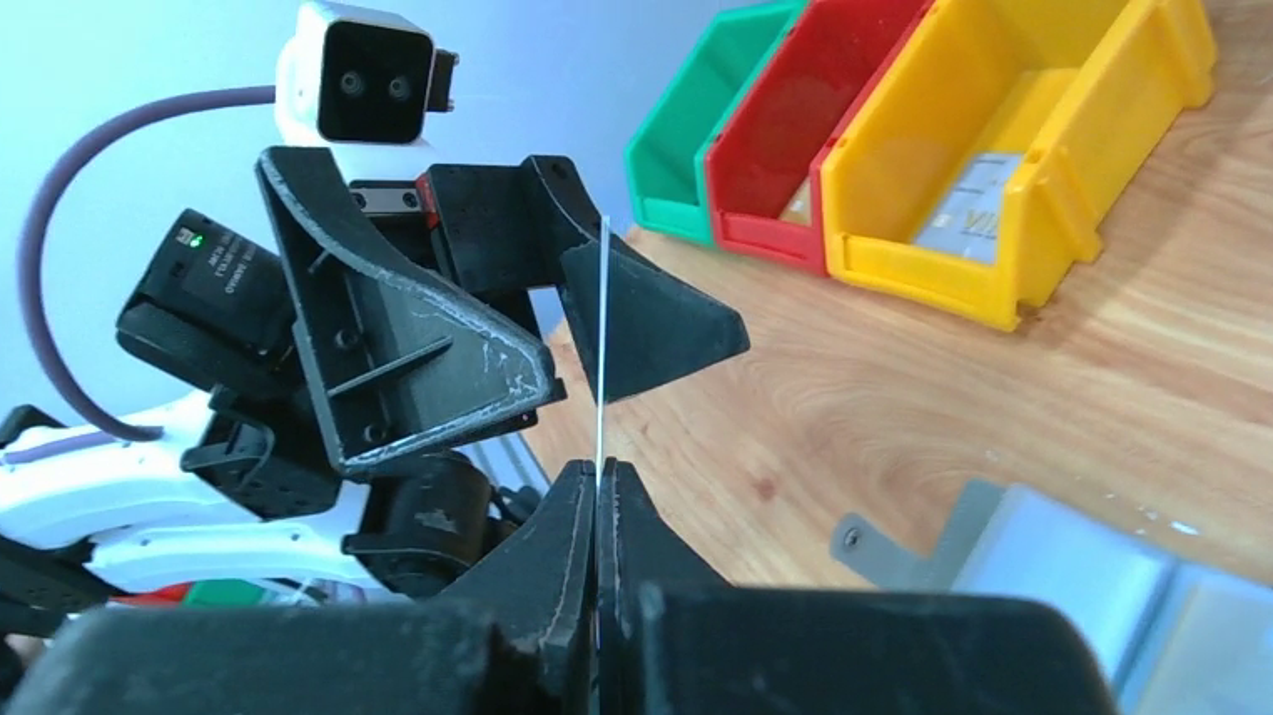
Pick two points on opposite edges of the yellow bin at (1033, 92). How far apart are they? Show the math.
Actual size ≈ 13.4 cm
Edges: (898, 55), (1110, 205)
Apparent size = √((1110 - 898)² + (205 - 55)²) = 260 px
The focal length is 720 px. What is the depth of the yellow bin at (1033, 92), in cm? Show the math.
Depth = focal length · actual size / apparent size = 720 · 13.4 / 260 = 37.1 cm
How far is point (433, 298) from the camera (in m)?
0.186
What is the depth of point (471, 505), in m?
0.446
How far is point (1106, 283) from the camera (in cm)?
33.2
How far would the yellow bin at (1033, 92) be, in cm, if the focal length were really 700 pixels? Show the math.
Depth = focal length · actual size / apparent size = 700 · 13.4 / 260 = 36.1 cm
